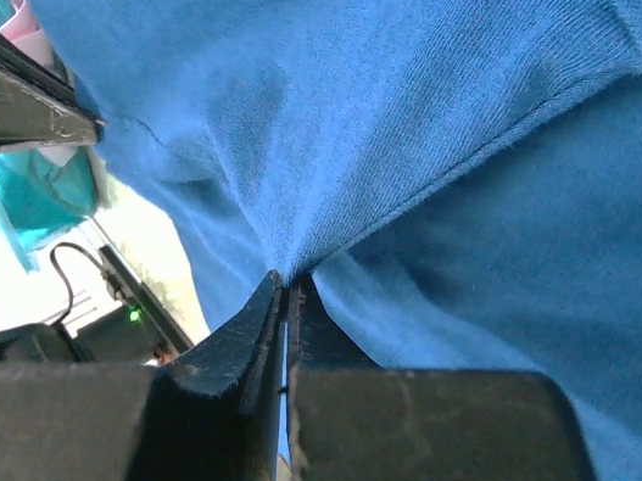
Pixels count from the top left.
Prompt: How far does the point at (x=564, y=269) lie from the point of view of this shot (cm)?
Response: 11.1 cm

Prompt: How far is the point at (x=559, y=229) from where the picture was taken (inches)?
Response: 4.2 in

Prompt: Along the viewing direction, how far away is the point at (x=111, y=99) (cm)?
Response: 18.5 cm

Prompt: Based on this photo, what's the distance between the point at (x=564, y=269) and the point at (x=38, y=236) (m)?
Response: 0.428 m

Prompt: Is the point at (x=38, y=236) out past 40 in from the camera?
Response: no

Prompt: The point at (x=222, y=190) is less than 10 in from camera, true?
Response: yes

